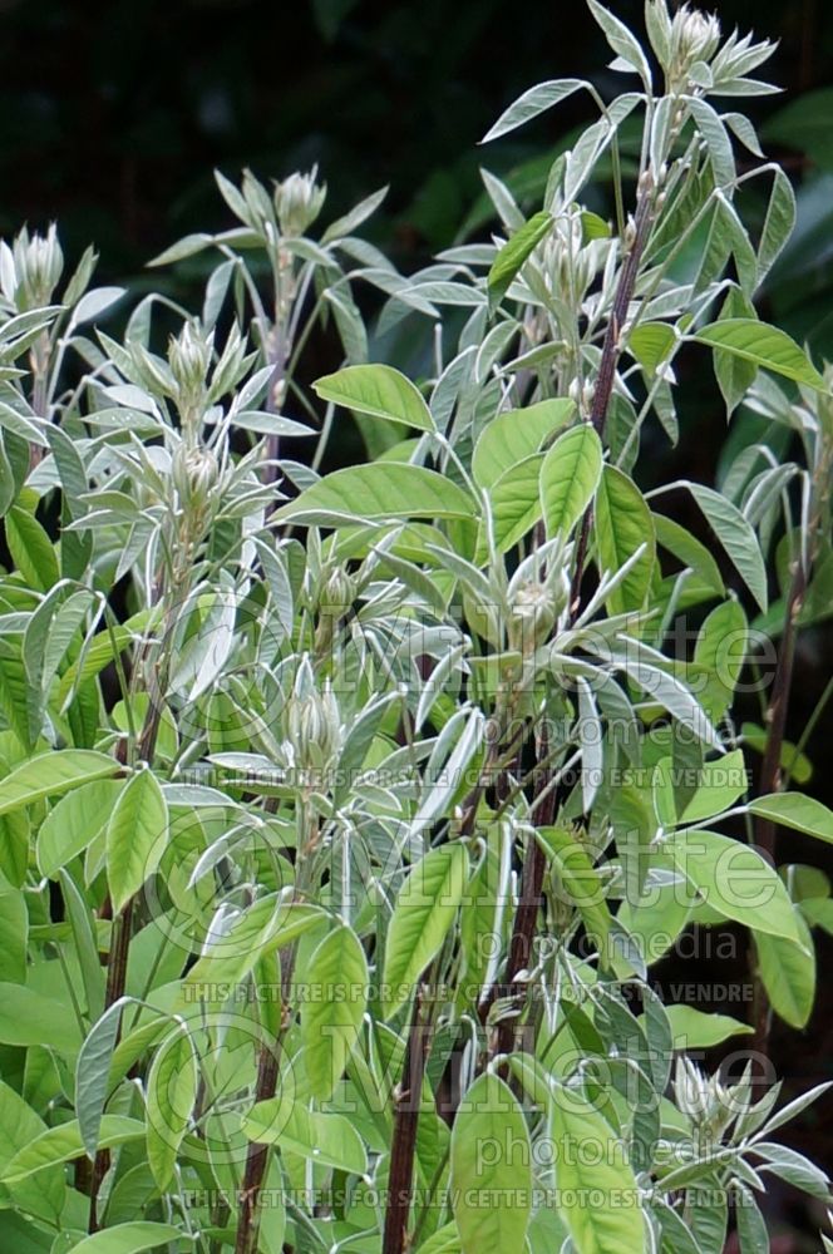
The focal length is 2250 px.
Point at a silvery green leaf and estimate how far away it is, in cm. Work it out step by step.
Location: (532, 105)
Endpoints: (481, 141), (582, 79)
Span in the image = sqrt((582 - 481)^2 + (141 - 79)^2) = 119 px
Real span: about 3.1 cm
Distance = focal length * real span / span in the image = 2250 * 3.1 / 119 = 58.6 cm
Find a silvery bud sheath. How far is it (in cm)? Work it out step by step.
Location: (313, 724)
Endpoints: (306, 657), (319, 775)
Span in the image = sqrt((319 - 306)^2 + (775 - 657)^2) = 119 px
Real span: about 2.7 cm
Distance = focal length * real span / span in the image = 2250 * 2.7 / 119 = 51.1 cm
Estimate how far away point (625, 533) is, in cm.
54.6
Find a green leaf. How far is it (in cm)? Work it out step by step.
Location: (378, 497)
Endpoints: (272, 514), (466, 492)
Span in the image = sqrt((466 - 272)^2 + (514 - 492)^2) = 195 px
Real span: about 4.7 cm
Distance = focal length * real span / span in the image = 2250 * 4.7 / 195 = 54.2 cm
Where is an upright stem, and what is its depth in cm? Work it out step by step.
Location: (123, 941)
Endpoints: (93, 1232), (158, 584)
Span in the image = sqrt((158 - 93)^2 + (1232 - 584)^2) = 651 px
Real span: about 16.9 cm
Distance = focal length * real span / span in the image = 2250 * 16.9 / 651 = 58.4 cm
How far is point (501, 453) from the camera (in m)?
0.56
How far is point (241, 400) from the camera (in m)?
0.61
